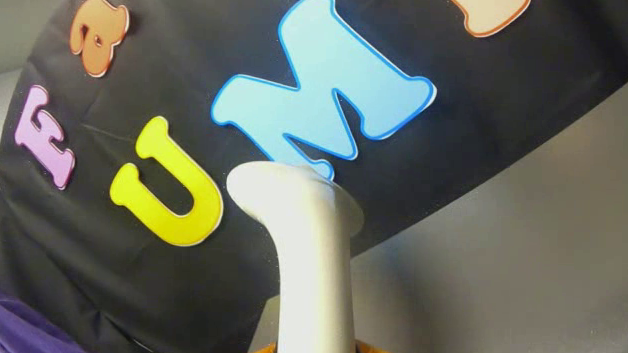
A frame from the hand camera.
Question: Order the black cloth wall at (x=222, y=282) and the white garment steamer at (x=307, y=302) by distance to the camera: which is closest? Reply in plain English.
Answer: the white garment steamer

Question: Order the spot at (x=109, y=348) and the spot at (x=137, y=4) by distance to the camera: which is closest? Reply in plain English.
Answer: the spot at (x=137, y=4)

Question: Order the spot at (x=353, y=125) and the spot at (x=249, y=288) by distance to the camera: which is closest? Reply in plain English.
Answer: the spot at (x=353, y=125)

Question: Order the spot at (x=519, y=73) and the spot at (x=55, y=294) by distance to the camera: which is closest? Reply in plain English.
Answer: the spot at (x=519, y=73)

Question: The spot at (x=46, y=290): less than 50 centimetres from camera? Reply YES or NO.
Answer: NO

